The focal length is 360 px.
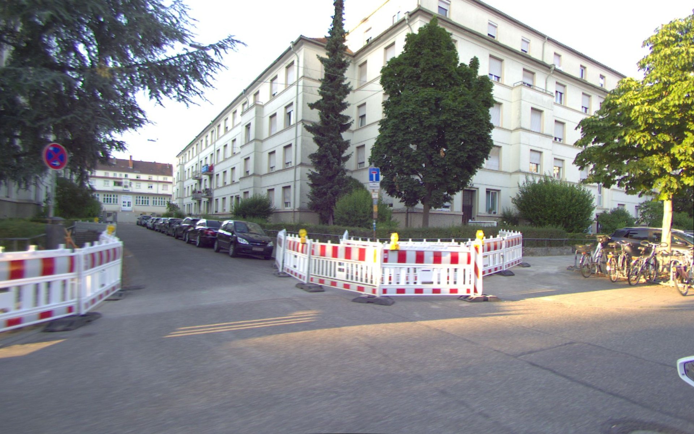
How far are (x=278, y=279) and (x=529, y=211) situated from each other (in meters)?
19.0

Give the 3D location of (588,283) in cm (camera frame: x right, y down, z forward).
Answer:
(634, 163, 942)

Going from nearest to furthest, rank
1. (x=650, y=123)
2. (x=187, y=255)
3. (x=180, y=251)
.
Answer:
1. (x=650, y=123)
2. (x=187, y=255)
3. (x=180, y=251)

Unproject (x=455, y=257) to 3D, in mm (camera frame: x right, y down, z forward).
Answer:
(2253, 775, 7533)

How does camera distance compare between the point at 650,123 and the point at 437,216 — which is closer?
the point at 650,123

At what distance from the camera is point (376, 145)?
1673 centimetres

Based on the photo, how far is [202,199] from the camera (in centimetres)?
5140

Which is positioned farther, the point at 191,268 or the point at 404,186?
the point at 404,186

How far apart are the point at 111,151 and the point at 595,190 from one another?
38.5 m

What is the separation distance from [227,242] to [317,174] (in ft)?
26.2

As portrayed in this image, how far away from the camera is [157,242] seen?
1965 centimetres

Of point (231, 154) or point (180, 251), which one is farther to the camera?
point (231, 154)

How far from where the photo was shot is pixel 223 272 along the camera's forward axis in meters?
9.96

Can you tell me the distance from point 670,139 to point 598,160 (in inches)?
78.3

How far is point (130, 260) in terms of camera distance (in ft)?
42.0

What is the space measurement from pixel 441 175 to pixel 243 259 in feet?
29.0

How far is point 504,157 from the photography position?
25.9 m

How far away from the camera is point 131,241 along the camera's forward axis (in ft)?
68.8

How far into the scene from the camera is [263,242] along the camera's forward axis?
14.3 metres

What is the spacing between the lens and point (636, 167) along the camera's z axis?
10.6 meters

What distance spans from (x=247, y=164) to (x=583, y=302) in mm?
29545

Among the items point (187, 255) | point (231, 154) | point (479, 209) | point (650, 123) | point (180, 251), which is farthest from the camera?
point (231, 154)

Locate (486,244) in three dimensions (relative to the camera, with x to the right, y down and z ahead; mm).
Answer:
(3950, 685, 10260)
